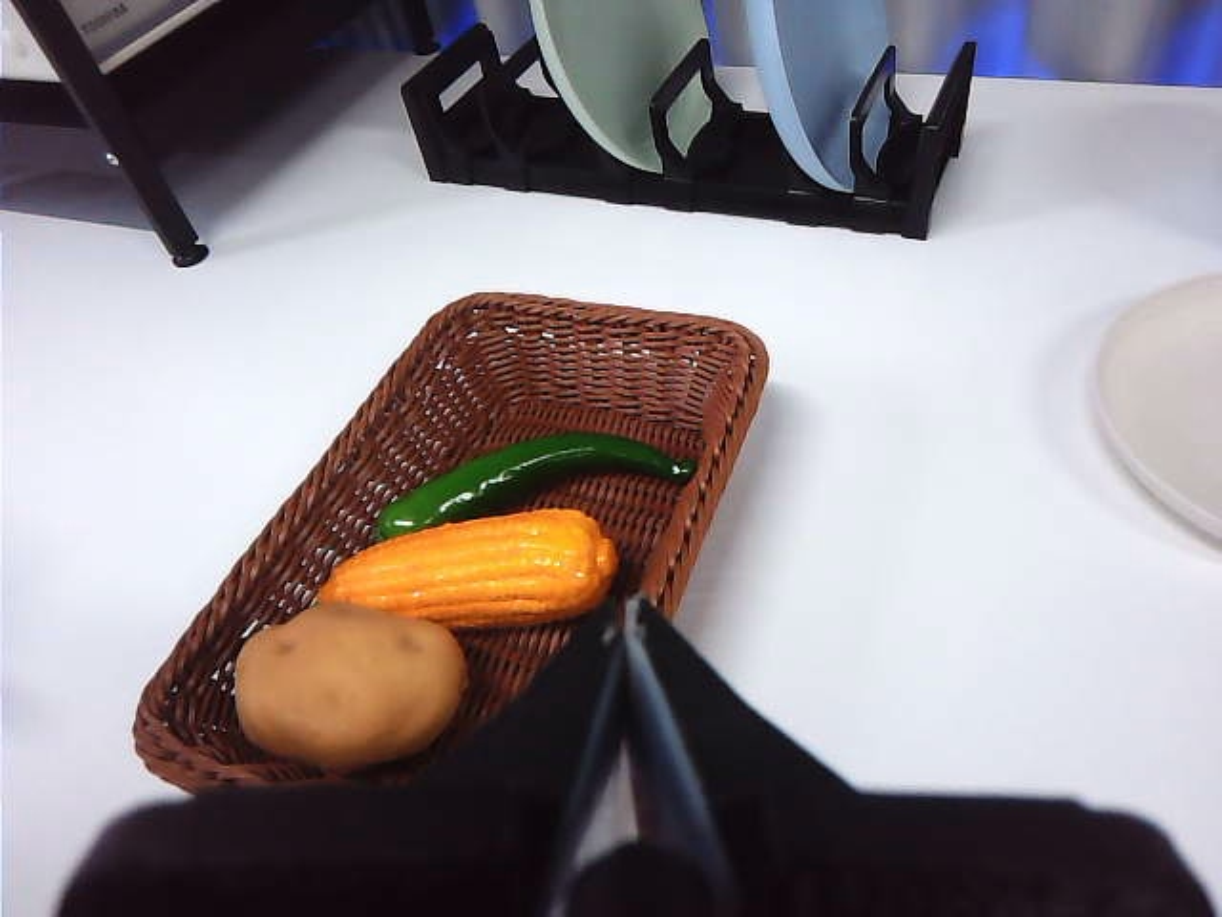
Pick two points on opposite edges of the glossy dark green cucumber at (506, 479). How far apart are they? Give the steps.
Actual span ≈ 13.6 cm
Opposite edges: (391, 501), (661, 451)
Apparent span = √((661 - 391)² + (501 - 451)²) = 275 px
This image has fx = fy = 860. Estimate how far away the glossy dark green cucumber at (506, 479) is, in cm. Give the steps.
Distance = focal length · actual span / apparent span = 860 · 13.6 / 275 = 42.5 cm
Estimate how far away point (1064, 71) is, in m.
0.693
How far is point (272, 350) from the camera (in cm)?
59.6
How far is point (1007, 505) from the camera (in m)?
0.426
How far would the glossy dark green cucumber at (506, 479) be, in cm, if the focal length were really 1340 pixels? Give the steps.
Distance = focal length · actual span / apparent span = 1340 · 13.6 / 275 = 66.3 cm
